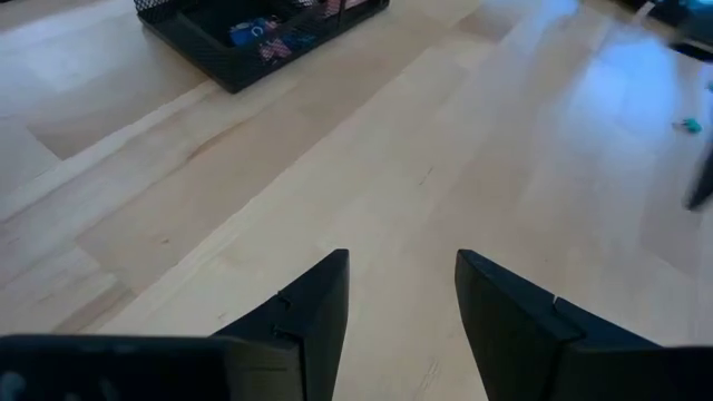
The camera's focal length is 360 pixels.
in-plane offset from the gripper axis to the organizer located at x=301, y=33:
Left by 5.7 centimeters / up by 8.6 centimeters
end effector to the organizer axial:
21.8 centimeters
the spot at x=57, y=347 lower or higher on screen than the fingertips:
Lower
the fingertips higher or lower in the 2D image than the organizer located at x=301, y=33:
Lower
